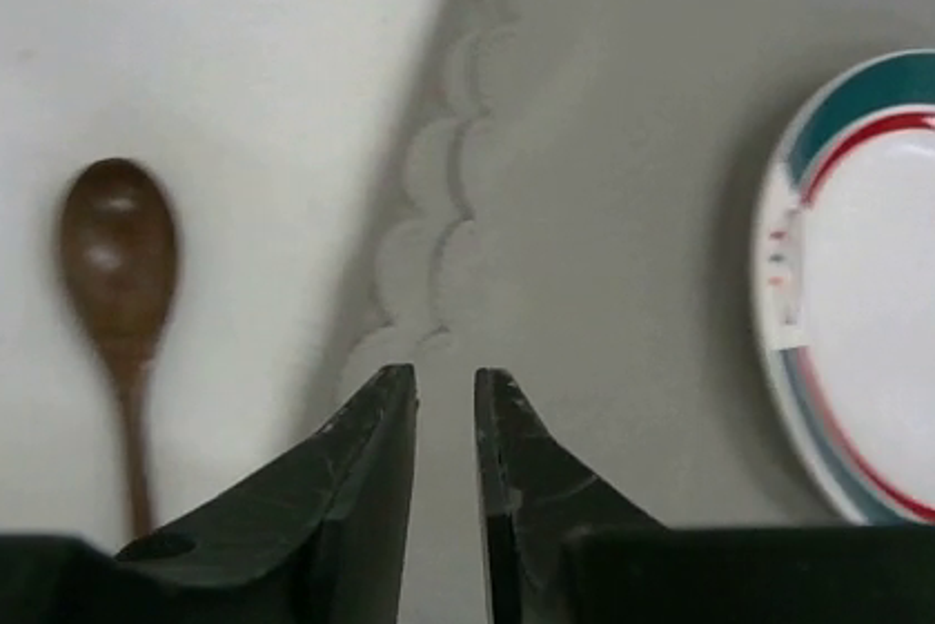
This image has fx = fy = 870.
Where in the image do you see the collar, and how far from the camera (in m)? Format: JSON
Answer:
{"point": null, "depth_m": null}
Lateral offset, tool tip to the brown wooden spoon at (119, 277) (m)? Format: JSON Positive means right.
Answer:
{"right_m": -0.094}
